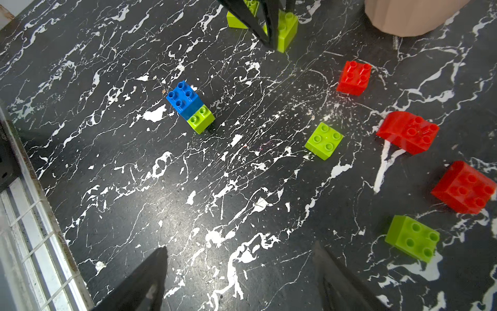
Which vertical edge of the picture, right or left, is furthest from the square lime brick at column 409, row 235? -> left
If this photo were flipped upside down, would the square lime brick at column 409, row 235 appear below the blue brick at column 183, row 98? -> no
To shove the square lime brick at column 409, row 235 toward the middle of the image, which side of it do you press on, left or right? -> right
